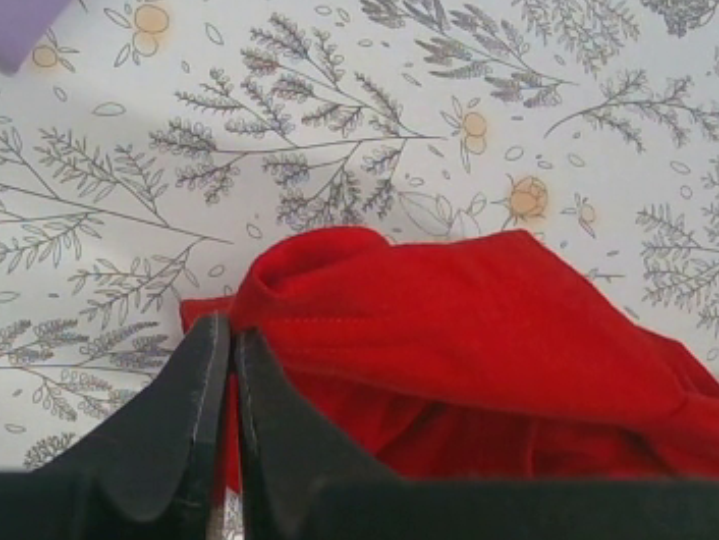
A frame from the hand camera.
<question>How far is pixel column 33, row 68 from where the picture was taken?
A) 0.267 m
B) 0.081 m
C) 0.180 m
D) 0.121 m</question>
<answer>A) 0.267 m</answer>
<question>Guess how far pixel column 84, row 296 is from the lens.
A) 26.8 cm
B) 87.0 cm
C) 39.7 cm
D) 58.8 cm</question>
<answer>A) 26.8 cm</answer>
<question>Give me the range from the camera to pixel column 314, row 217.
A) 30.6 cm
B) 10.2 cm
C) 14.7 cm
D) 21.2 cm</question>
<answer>A) 30.6 cm</answer>
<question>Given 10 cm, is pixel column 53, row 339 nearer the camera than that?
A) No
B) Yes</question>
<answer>A) No</answer>
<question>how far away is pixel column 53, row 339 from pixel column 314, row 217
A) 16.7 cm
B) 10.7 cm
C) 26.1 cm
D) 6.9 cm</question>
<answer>B) 10.7 cm</answer>
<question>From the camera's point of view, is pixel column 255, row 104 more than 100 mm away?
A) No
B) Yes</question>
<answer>B) Yes</answer>
